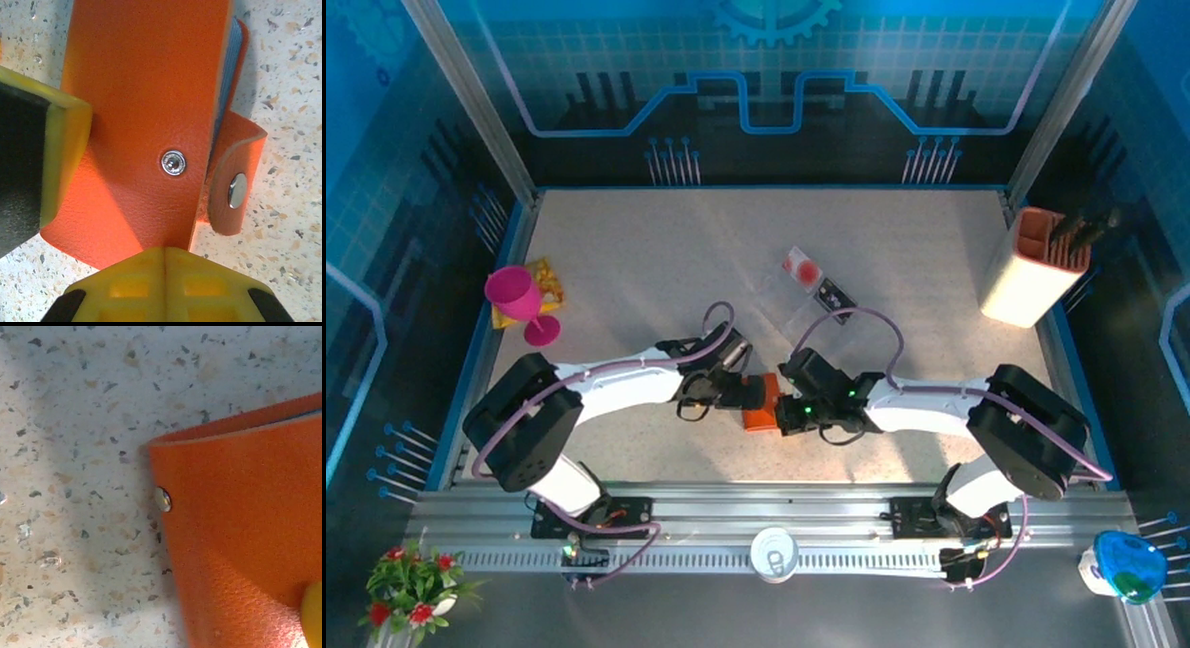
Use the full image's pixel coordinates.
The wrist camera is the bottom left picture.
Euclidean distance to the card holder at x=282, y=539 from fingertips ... 43 mm
